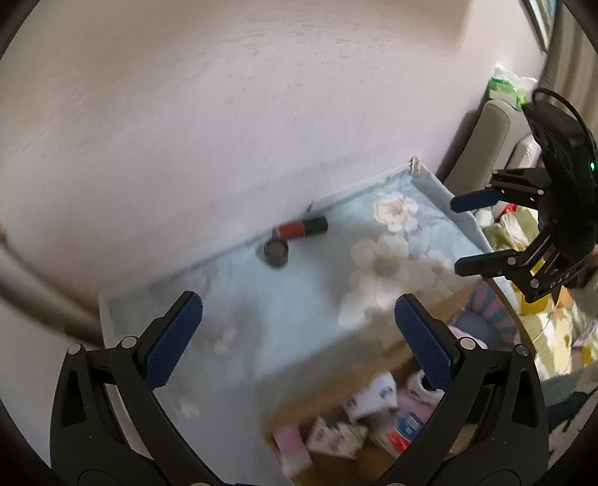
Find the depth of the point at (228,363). Close to 10.0 in.
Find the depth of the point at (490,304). Close to 8.7 in.
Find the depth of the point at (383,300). Close to 12.5 in.
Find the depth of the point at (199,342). Close to 10.3 in.
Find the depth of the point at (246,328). Close to 11.0 in.
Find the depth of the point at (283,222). Close to 13.7 in.
